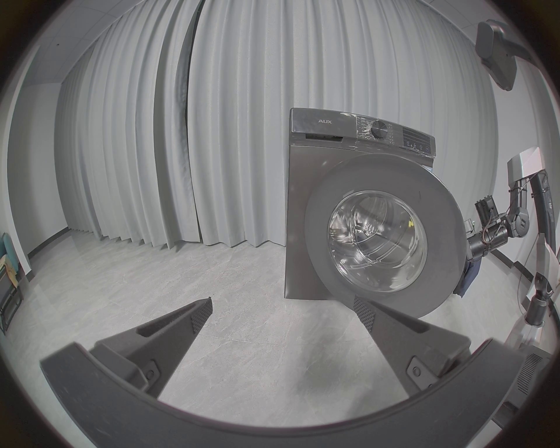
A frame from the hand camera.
[INFO] range to the surface at (148, 199): 87.4 cm
[INFO] measured distance the surface at (227, 225) to the surface at (148, 199): 63.6 cm
[INFO] foreground pick, the surface at (196, 225) vs the surface at (260, 306): the surface at (260, 306)
[INFO] lens-to-surface at (213, 263) distance: 99.5 cm
[INFO] the surface at (227, 225) depth (from camera): 110.5 cm
